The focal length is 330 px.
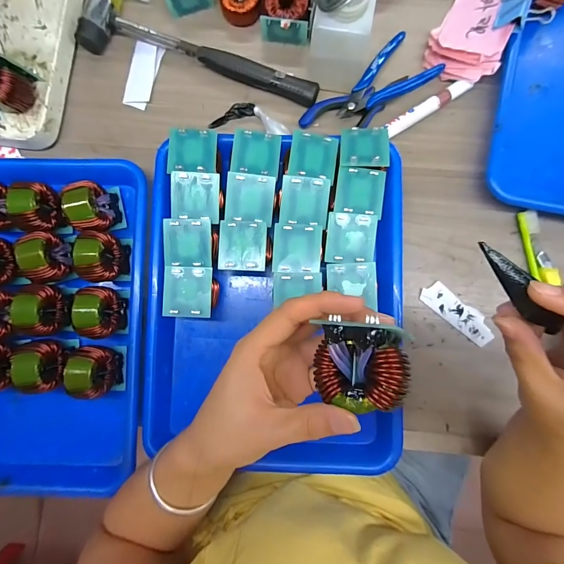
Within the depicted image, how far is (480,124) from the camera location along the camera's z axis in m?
0.355

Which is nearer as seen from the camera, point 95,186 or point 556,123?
point 95,186

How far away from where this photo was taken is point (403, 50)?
36.6 centimetres

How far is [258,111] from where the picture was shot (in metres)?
0.358

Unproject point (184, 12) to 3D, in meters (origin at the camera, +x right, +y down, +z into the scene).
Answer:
(-0.110, -0.304, 0.372)

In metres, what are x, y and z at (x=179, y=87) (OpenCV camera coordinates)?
(-0.116, -0.219, 0.370)

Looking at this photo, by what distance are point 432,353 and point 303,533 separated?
208 millimetres

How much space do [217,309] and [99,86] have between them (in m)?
0.291

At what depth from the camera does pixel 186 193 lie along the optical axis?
309mm

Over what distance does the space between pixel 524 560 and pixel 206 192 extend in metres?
0.444

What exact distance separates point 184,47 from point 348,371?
14.84 inches

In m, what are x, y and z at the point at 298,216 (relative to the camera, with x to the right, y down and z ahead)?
(0.016, -0.062, 0.311)

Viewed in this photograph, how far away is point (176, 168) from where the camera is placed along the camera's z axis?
12.03 inches

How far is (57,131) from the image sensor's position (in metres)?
0.360

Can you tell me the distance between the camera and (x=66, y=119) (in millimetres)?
367

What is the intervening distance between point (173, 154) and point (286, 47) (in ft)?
0.624

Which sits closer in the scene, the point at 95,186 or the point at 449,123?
the point at 95,186

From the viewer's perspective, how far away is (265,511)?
0.892ft

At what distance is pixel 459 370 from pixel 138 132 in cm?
43.3

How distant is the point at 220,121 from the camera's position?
0.359 meters
